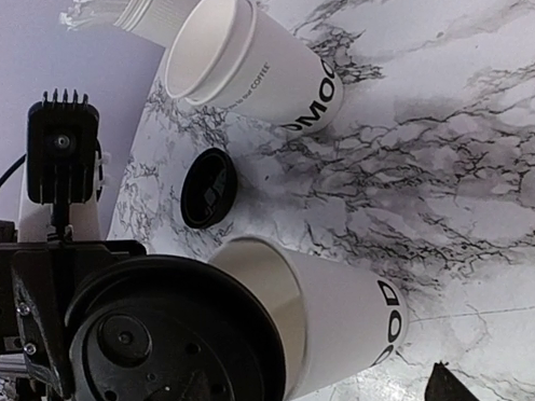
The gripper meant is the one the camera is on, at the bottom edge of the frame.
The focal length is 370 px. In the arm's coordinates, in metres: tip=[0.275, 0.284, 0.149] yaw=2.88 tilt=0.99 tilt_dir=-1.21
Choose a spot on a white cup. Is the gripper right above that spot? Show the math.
White cup: pixel (234, 60)
Where the gripper would land: (474, 342)
Error right in the picture ≈ -0.088 m
Error up in the picture ≈ 0.171 m
Picture right, in the arm's axes = (cos(yaw), sin(yaw)) = (cos(2.88), sin(2.88)) = (-0.966, 0.259)
Picture up, in the arm's axes = (-sin(yaw), cos(yaw)) = (-0.259, -0.966)
Move = error right × picture right + error up × picture up = -0.088 × (-0.966, 0.259) + 0.171 × (-0.259, -0.966) = (0.041, -0.188) m
Target = tip + move = (0.275, 0.284) + (0.041, -0.188) = (0.316, 0.096) m
Distance to move = √(0.041² + (-0.188)²) = 0.192 m
Lined up (within 0.02 m)? 0.192 ≥ 0.02, so no
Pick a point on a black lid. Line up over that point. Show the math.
Black lid: pixel (210, 184)
Where the gripper would land: (474, 342)
Error right in the picture ≈ -0.278 m
Error up in the picture ≈ 0.165 m
Picture right, in the arm's axes = (cos(yaw), sin(yaw)) = (cos(2.88), sin(2.88)) = (-0.966, 0.259)
Picture up, in the arm's axes = (-sin(yaw), cos(yaw)) = (-0.259, -0.966)
Move = error right × picture right + error up × picture up = -0.278 × (-0.966, 0.259) + 0.165 × (-0.259, -0.966) = (0.226, -0.231) m
Target = tip + move = (0.275, 0.284) + (0.226, -0.231) = (0.501, 0.053) m
Distance to move = √(0.226² + (-0.231)²) = 0.323 m
Already lined up (within 0.02 m)? 0.323 ≥ 0.02, so no
